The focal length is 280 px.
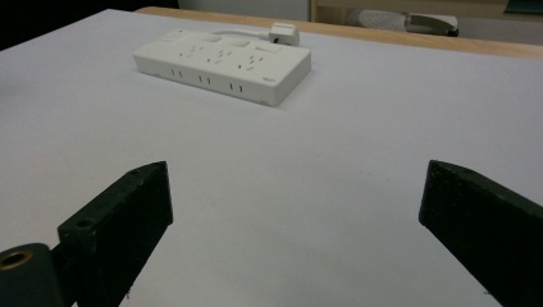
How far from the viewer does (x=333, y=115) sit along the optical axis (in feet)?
0.88

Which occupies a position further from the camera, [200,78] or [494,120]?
[200,78]

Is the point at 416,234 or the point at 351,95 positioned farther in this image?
the point at 351,95

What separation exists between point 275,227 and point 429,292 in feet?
0.31

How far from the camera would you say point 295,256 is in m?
0.17

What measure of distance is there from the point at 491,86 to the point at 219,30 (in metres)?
0.38

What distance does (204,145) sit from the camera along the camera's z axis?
25.1 cm

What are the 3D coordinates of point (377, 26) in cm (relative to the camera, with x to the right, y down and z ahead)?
(63.3, -75.9, 165.2)

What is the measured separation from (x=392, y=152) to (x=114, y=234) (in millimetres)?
210

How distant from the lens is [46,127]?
293 mm

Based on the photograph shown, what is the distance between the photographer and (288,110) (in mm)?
279

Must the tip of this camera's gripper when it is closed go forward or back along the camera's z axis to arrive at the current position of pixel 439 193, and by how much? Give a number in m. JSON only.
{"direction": "back", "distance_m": 0.027}

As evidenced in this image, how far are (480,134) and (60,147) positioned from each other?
37.9 cm

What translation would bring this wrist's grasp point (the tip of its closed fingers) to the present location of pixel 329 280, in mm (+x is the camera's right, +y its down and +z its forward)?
(24, 66, 45)

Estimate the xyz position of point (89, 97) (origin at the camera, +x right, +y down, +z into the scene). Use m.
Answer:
(-0.219, -0.067, 0.332)

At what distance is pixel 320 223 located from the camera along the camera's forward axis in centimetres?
18.4

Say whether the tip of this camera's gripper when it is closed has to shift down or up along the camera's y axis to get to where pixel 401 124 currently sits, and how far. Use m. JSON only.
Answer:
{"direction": "up", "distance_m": 0.032}

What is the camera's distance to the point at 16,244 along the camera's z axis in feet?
0.63

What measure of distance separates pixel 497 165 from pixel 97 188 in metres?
0.31

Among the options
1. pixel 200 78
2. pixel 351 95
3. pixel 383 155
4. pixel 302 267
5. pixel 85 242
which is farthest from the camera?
pixel 200 78

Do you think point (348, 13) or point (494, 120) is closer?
point (494, 120)

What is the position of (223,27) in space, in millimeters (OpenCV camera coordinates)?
(-79, -209, 461)

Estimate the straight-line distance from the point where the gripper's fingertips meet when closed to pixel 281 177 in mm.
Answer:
105

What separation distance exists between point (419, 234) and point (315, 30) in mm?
400

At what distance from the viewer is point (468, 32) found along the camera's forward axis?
67.68 inches

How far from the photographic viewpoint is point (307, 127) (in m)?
0.26

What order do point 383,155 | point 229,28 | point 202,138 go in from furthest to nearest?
point 229,28 > point 202,138 > point 383,155
